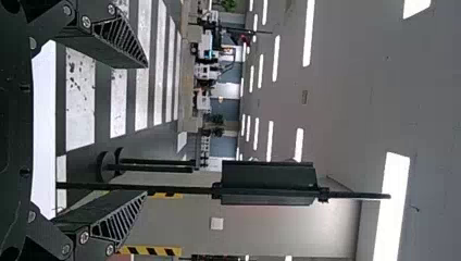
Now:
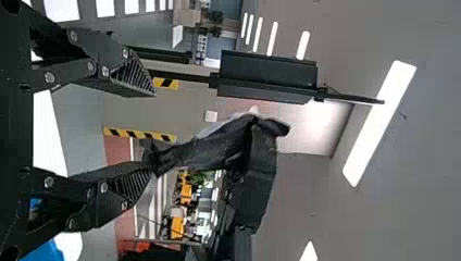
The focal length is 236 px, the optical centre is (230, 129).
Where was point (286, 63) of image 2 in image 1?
[284, 167]
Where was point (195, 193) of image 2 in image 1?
out of view
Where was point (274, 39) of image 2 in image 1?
[272, 136]
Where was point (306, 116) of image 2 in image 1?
[315, 217]
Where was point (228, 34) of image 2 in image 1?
[230, 133]
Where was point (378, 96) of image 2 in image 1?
[383, 190]
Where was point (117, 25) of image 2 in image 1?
[128, 141]
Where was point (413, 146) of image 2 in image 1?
[440, 244]
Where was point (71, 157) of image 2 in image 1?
out of view
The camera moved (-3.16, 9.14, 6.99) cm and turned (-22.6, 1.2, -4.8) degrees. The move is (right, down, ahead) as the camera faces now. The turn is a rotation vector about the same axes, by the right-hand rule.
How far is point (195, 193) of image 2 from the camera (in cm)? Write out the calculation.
Match in image 1: out of view, so can't triangulate
Depth by eye: about 822.2 cm
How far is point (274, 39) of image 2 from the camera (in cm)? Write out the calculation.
Match in image 1: (272, 136)
Lens distortion: small
Corrected for the turn = (272, 136) rotated by (22.6, -1.2, 4.8) degrees = (273, 43)
Disparity in y = 43 - 39 = 4 px, too small to triangulate
Depth by eye: about 621.9 cm
